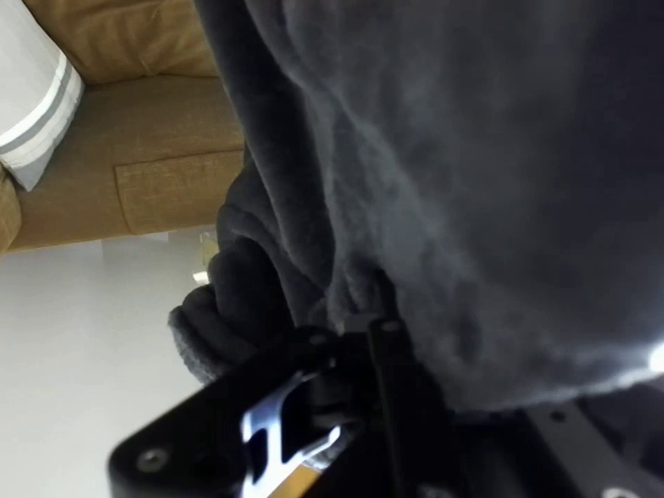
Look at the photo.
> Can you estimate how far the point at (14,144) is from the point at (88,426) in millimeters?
My estimate is 742 mm.
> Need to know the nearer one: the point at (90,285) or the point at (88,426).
The closer one is the point at (88,426).
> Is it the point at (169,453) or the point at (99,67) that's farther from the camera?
Farther: the point at (99,67)
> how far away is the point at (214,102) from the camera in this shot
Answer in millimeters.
Roughly 1192 mm from the viewpoint.
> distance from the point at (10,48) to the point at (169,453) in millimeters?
Straight line: 1118 mm.
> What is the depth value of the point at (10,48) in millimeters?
Somewhere near 941 mm.
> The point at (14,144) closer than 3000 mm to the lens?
yes
